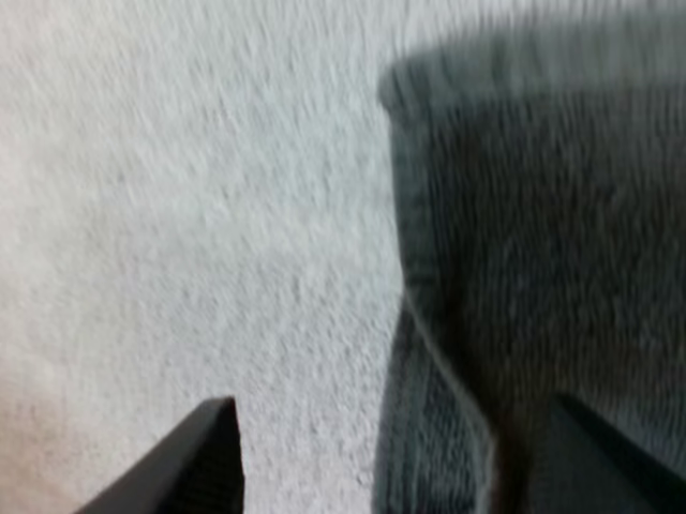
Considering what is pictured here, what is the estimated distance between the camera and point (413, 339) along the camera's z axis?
0.197 meters

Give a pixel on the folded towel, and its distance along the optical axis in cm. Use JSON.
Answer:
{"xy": [536, 214], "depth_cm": 16.8}

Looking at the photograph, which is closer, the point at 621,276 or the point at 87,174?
the point at 621,276

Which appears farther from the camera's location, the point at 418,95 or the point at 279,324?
the point at 279,324

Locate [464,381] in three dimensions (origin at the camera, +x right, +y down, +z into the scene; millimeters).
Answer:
(33, 33, 189)

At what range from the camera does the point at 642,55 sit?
0.148 meters

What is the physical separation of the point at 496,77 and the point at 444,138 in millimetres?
21

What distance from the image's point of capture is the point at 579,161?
0.160m

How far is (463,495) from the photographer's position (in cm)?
19.9

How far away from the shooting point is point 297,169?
21.2 cm

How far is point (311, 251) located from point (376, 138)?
1.76 inches

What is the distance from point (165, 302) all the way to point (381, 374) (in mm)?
102

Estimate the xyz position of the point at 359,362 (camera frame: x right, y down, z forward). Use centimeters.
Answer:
(0.3, 3.1, 21.2)

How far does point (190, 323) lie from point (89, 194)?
0.074 m

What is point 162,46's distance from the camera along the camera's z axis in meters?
0.236

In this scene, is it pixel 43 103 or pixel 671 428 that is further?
pixel 43 103

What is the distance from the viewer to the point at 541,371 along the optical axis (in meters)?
0.176

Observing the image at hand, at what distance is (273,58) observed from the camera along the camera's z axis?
20.8 centimetres
